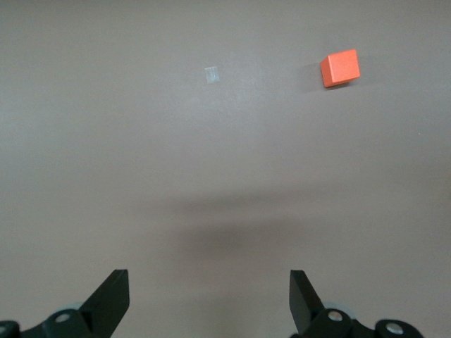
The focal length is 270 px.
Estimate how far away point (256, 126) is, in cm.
54.3
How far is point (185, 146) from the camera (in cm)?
55.4
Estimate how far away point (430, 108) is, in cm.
52.3
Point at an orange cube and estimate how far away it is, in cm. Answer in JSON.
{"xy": [340, 70], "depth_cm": 48.0}
